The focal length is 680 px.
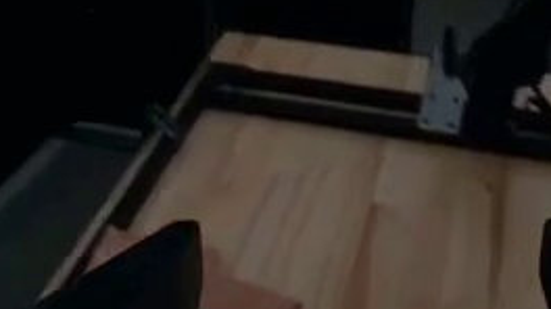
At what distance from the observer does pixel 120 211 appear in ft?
2.466

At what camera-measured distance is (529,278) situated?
0.665 metres

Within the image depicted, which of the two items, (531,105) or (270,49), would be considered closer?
(531,105)

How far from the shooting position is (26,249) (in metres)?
1.853

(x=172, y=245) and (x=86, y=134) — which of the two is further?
(x=86, y=134)

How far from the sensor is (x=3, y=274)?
179.6 centimetres

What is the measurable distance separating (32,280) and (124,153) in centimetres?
50.6

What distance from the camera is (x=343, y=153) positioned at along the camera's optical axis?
822mm

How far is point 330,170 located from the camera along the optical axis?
2.627ft

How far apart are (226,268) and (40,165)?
5.097 ft

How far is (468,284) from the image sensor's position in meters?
0.665

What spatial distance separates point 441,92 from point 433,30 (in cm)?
168.8

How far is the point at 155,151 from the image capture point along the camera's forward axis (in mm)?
825

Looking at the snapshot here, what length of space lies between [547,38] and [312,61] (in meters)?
0.392

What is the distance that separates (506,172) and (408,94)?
0.576 ft

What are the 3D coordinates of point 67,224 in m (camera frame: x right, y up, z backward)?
(-0.574, -0.193, -1.918)

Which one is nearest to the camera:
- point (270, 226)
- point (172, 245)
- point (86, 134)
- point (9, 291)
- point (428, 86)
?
point (172, 245)

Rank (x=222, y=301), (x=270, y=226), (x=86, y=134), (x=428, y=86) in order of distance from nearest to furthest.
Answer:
(x=222, y=301)
(x=270, y=226)
(x=428, y=86)
(x=86, y=134)

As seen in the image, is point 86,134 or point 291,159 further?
point 86,134

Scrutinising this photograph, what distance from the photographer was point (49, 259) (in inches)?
71.79

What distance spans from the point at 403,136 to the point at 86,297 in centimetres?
78.4

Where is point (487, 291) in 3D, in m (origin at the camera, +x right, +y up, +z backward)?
(0.209, -0.135, -0.657)

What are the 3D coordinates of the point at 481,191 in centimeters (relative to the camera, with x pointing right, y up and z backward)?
(23.6, -4.2, -76.3)
